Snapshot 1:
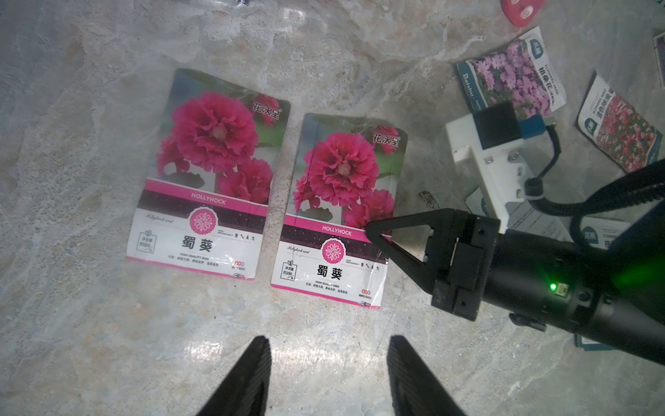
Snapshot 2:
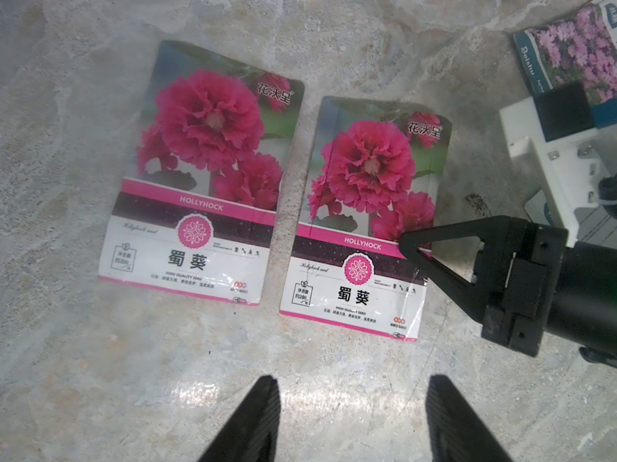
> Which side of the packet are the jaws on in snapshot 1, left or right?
right
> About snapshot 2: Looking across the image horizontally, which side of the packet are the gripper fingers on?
right
